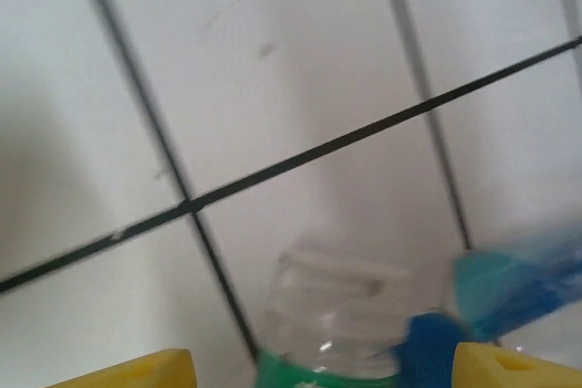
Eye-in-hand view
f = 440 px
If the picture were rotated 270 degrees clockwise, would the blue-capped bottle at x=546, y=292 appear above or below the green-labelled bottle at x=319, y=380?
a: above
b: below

a

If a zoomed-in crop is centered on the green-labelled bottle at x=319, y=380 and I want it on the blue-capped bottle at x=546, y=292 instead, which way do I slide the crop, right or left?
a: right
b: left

a

